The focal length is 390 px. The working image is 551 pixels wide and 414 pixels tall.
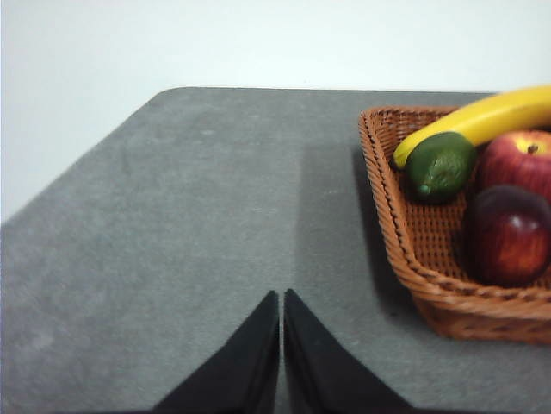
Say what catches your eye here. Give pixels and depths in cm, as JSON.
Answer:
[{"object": "small dark green fruit", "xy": [440, 166], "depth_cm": 33.7}, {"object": "shiny dark purple-red round plum", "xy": [508, 235], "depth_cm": 25.0}]

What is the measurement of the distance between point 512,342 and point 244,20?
597mm

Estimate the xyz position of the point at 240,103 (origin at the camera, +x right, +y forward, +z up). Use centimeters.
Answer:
(-6.8, 63.9, 17.0)

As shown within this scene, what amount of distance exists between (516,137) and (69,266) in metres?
0.377

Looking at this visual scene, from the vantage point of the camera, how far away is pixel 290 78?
69.4 centimetres

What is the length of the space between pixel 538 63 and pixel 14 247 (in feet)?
2.590

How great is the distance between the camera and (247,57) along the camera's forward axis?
678 millimetres

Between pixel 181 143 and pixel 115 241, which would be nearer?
pixel 115 241

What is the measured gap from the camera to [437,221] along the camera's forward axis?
0.342 meters

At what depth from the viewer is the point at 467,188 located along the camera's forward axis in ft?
1.222

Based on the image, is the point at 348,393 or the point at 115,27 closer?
the point at 348,393

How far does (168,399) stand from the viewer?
7.0cm

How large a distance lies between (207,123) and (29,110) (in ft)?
1.385

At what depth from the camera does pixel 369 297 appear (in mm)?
280

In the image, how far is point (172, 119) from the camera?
0.576 m

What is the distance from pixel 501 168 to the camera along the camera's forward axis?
0.312m

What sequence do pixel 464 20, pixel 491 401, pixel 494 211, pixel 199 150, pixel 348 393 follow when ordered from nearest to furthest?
pixel 348 393 → pixel 491 401 → pixel 494 211 → pixel 199 150 → pixel 464 20

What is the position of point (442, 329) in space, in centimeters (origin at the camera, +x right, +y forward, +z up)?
(10.0, 24.4, -7.5)
